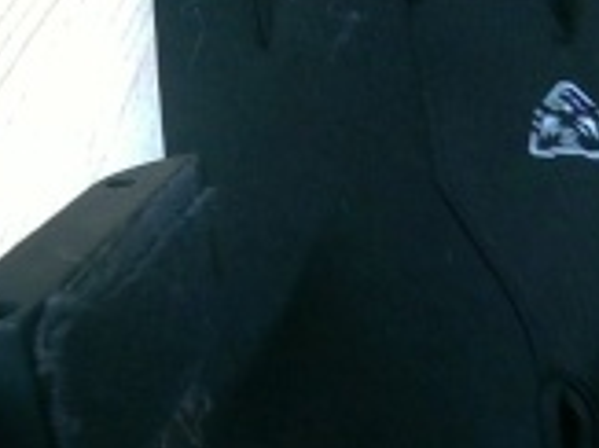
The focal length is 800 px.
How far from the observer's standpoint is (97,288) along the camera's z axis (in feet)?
0.260

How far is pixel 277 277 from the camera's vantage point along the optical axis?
146 millimetres

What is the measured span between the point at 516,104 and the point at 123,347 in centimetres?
9.4

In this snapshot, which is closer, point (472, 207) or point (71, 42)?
point (472, 207)

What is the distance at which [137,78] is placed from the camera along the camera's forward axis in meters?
0.171

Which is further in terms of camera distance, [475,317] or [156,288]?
[475,317]

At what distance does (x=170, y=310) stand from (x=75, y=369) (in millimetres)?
18

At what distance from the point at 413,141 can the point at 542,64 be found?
0.100 ft

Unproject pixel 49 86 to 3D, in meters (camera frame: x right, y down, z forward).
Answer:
(-0.048, -0.027, 0.173)

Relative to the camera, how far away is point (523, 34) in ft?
0.506

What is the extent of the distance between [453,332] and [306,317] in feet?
0.084

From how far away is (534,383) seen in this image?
0.423 ft

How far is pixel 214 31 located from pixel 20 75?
0.131ft

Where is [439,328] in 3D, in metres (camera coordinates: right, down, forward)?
(0.024, 0.018, 0.137)

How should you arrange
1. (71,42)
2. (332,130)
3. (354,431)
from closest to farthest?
(354,431) < (332,130) < (71,42)

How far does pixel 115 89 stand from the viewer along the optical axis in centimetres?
17.1

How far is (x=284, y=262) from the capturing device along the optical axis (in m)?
0.147

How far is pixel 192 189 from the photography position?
0.328ft

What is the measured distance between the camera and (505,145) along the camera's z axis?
14.6 centimetres

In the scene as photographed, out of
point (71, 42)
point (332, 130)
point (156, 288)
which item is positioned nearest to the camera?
point (156, 288)

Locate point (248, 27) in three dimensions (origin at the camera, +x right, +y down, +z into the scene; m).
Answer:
(-0.009, -0.039, 0.164)

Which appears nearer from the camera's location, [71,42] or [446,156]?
[446,156]
